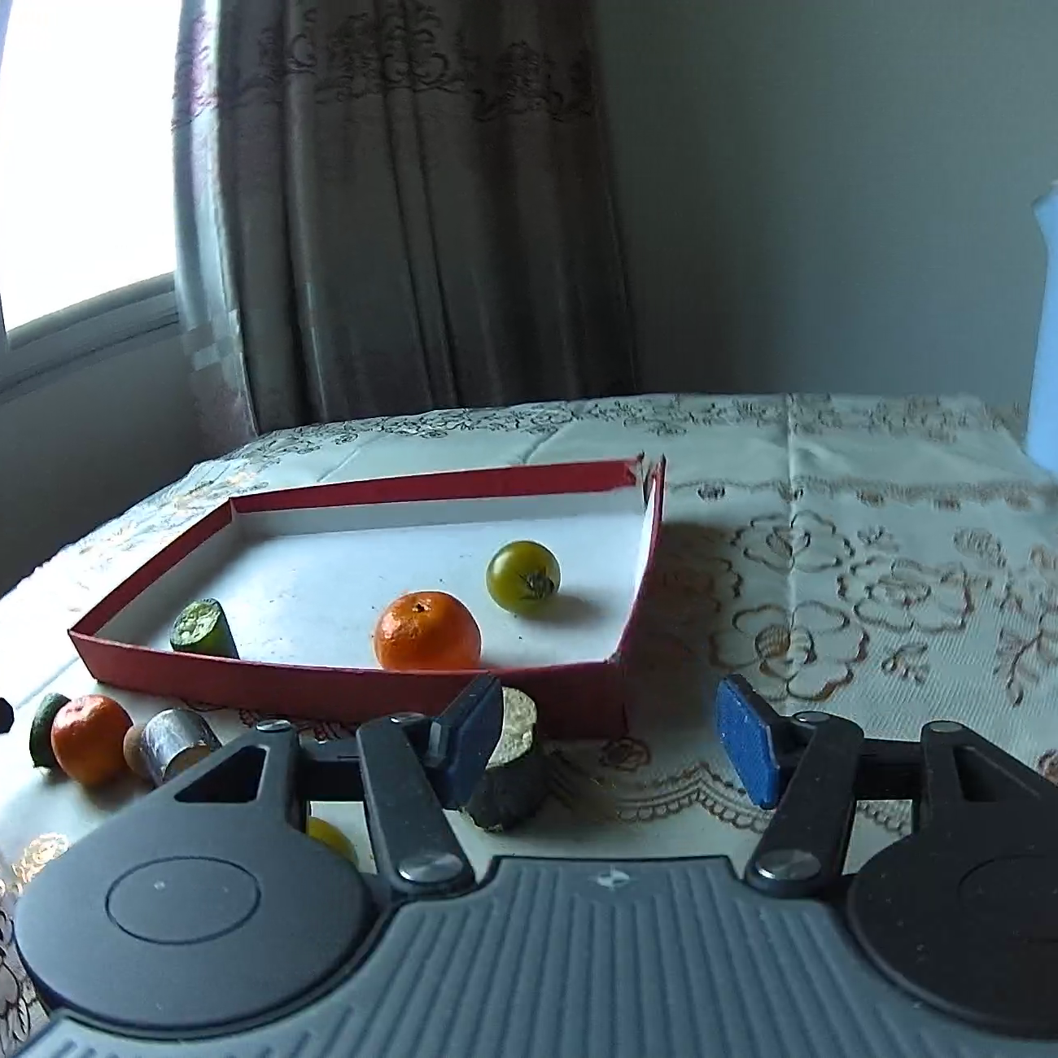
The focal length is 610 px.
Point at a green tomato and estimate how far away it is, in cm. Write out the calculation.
Position in the image: (523, 576)
Edges: (496, 603), (549, 550)
Span in the image = √((549 - 496)² + (603 - 550)²) = 75 px
True span ≈ 3.5 cm
Depth = focal length · true span / span in the image = 610 · 3.5 / 75 = 28.5 cm
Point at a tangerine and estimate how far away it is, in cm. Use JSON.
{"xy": [427, 631], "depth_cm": 22.7}
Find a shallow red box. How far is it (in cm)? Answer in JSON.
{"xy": [356, 692], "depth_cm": 20.8}
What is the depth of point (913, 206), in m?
0.858
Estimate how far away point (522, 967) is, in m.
0.043
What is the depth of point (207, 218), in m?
0.657
